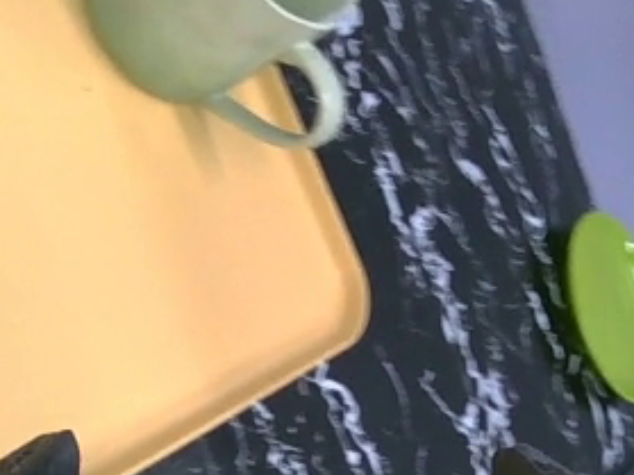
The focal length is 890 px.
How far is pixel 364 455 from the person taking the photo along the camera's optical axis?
442mm

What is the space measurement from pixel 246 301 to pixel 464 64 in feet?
1.02

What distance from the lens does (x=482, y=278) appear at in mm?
576

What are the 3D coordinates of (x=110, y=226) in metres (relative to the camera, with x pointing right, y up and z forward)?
(-0.085, 0.004, 0.368)

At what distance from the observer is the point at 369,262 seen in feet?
1.62

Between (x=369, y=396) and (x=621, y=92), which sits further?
(x=621, y=92)

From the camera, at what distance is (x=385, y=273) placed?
0.50 m

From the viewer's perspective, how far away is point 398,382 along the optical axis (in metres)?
0.48

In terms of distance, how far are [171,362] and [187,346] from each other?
0.01 meters

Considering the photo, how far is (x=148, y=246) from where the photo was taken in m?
0.38

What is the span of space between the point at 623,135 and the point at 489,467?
0.39 m

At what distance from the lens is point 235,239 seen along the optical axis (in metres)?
0.42

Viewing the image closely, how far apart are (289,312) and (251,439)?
68 millimetres

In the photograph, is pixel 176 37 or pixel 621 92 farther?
pixel 621 92

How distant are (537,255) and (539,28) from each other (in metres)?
0.22

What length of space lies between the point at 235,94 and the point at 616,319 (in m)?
0.39

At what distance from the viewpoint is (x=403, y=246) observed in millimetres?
522

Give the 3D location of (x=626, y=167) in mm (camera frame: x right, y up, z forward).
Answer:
(270, 60, 790)

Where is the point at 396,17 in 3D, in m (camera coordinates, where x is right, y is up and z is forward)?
(0.051, 0.141, 0.597)

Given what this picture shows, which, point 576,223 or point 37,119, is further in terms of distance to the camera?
point 576,223

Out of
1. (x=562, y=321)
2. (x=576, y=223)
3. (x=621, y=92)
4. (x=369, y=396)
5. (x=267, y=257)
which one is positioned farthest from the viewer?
(x=621, y=92)

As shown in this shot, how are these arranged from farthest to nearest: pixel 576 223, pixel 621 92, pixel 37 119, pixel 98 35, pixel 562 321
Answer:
pixel 621 92
pixel 576 223
pixel 562 321
pixel 98 35
pixel 37 119

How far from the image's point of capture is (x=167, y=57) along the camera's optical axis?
0.39 m
